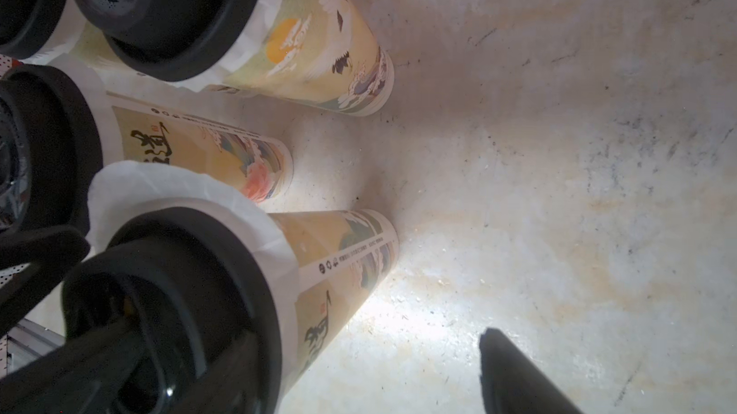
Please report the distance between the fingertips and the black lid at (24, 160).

Approximately 6.7in.

